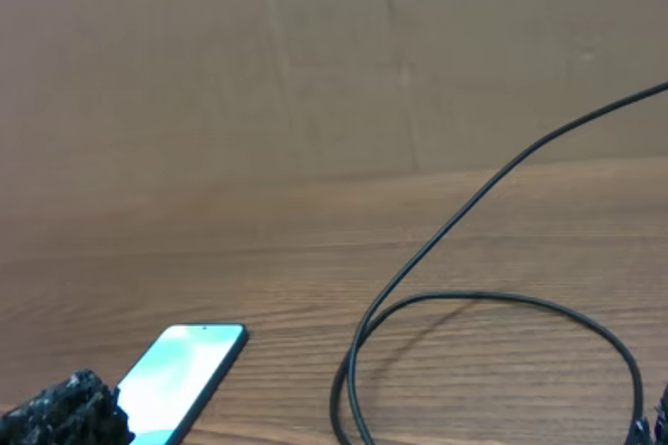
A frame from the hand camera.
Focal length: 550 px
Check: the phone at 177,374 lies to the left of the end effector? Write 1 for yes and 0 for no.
1
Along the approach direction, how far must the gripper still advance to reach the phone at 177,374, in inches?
About 9 in
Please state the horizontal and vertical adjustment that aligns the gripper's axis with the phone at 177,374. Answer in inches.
6 in to the left and 8 in down
